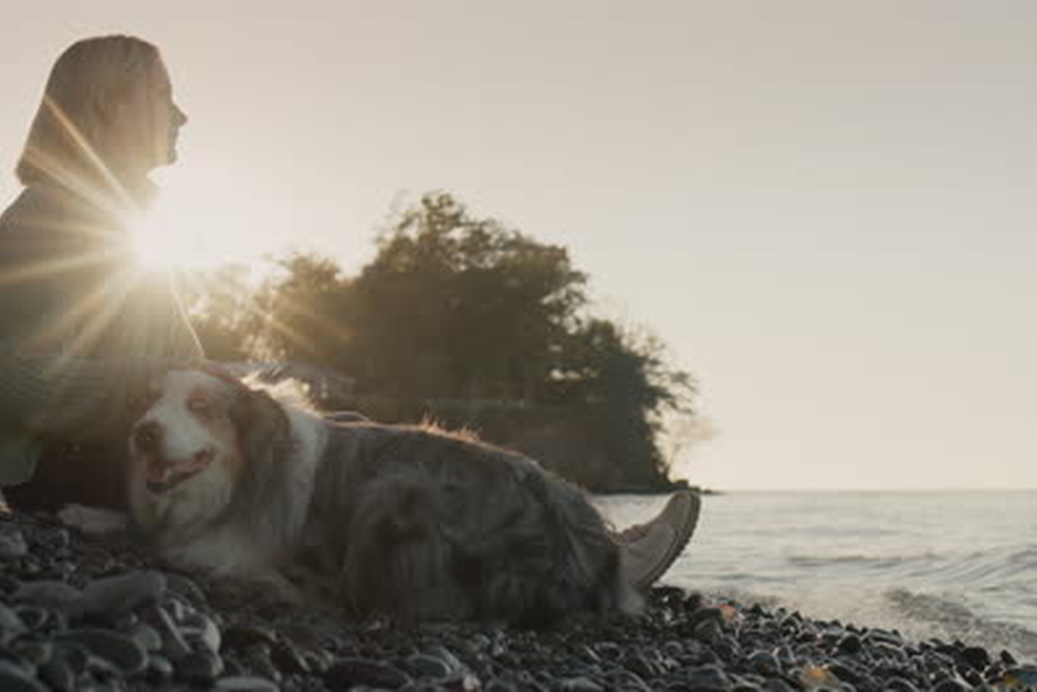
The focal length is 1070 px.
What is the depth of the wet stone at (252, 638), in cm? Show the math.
Edge pixels: (222, 636), (275, 637)
True size ~ 20.0 cm
Apparent size = sqrt((275 - 222)**2 + (637 - 636)**2) = 53 px
Distance from the camera = focal length * true size / apparent size = 1070 * 20.0 / 53 = 403.8 cm
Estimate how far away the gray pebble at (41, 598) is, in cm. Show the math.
Edge pixels: (16, 588), (78, 599)
True size ~ 22.2 cm
Apparent size = sqrt((78 - 16)**2 + (599 - 588)**2) = 63 px
Distance from the camera = focal length * true size / apparent size = 1070 * 22.2 / 63 = 377.0 cm
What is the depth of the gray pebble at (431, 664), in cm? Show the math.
Edge pixels: (406, 665), (450, 666)
True size ~ 16.8 cm
Apparent size = sqrt((450 - 406)**2 + (666 - 665)**2) = 44 px
Distance from the camera = focal length * true size / apparent size = 1070 * 16.8 / 44 = 408.5 cm
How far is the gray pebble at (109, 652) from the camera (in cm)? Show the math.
Edge pixels: (70, 629), (144, 669)
True size ~ 26.7 cm
Apparent size = sqrt((144 - 70)**2 + (669 - 629)**2) = 84 px
Distance from the camera = focal length * true size / apparent size = 1070 * 26.7 / 84 = 340.1 cm
